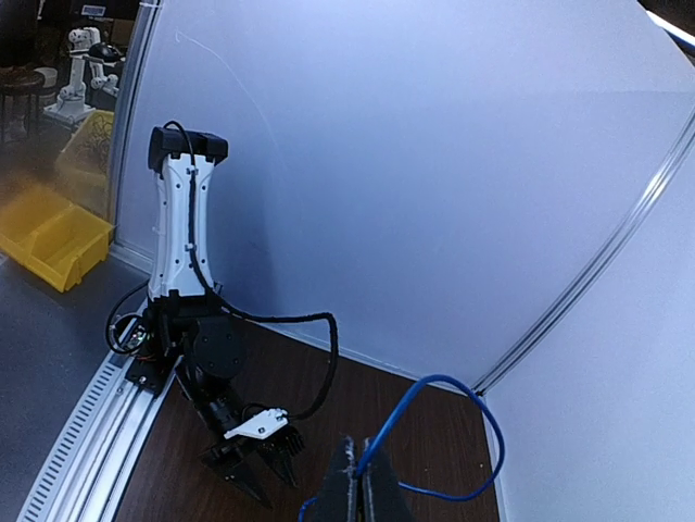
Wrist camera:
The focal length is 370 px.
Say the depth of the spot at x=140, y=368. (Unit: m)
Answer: approximately 0.545 metres
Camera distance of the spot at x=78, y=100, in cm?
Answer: approximately 94.4 centimetres
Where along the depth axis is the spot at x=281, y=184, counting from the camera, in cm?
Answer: approximately 65.6 centimetres
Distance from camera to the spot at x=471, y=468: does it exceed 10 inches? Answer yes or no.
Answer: yes
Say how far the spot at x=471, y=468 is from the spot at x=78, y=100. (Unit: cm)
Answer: approximately 158.9 centimetres
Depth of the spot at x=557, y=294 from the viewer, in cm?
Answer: approximately 76.5 centimetres
